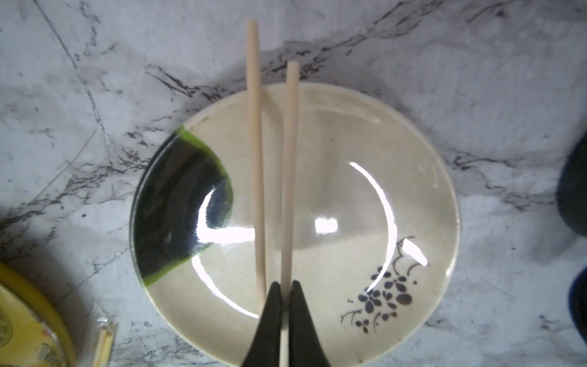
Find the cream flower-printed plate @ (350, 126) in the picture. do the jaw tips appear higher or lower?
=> lower
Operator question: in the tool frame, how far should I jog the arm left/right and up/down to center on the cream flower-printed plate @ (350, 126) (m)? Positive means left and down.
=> (-0.026, -0.067)
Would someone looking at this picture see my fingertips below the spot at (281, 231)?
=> yes
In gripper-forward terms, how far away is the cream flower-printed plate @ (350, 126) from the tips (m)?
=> 0.024
